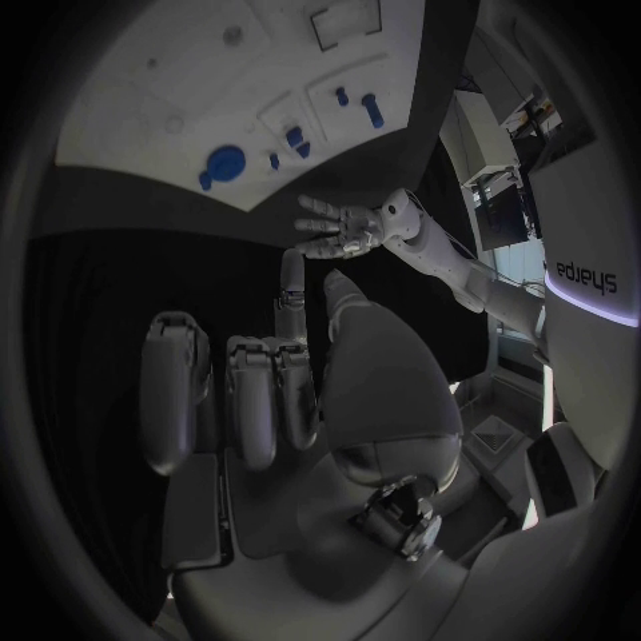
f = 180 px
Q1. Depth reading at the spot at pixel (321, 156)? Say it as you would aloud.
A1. Two hundred ninety-two millimetres.

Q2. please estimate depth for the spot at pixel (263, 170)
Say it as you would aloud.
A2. Two hundred seventy-seven millimetres.

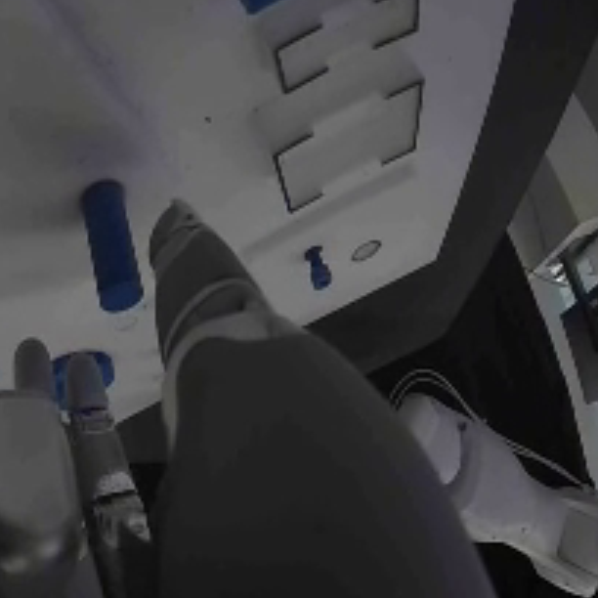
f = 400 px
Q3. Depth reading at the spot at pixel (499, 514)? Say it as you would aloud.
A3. Four hundred thirty-seven millimetres.

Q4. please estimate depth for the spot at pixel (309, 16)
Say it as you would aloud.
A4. One hundred twenty-nine millimetres.

